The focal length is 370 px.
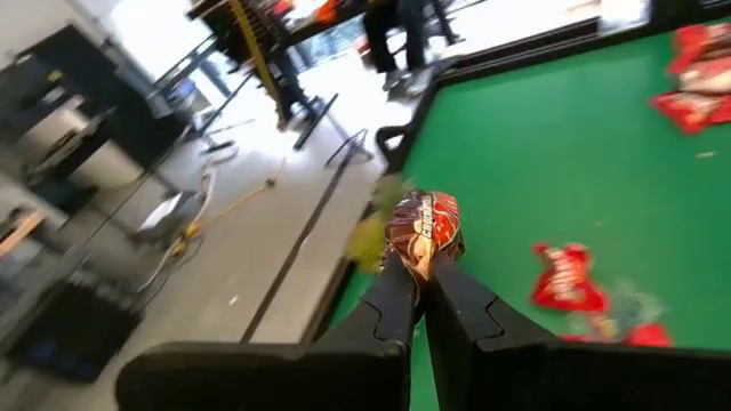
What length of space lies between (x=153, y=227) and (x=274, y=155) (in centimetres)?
116.7

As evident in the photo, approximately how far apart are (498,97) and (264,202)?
2312 mm

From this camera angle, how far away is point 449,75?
705 mm

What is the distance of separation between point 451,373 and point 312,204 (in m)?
2.31

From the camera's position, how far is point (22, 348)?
202.5cm

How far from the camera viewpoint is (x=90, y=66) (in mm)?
3412

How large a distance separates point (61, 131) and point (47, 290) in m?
1.79

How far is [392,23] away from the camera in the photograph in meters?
2.48

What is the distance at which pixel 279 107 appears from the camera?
3195 millimetres

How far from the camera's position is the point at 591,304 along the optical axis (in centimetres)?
31.7

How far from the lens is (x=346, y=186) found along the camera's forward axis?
2.28m

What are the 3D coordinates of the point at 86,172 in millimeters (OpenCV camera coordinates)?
(-2649, -339, 3431)

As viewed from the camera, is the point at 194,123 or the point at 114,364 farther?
the point at 194,123

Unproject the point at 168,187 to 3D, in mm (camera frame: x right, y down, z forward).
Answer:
(-1928, -205, 3541)

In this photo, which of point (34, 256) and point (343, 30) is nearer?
point (34, 256)

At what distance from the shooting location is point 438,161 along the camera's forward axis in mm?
569

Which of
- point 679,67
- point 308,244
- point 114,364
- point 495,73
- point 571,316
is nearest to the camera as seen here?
point 571,316

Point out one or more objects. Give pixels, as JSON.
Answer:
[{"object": "brown candy bar", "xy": [425, 232]}]
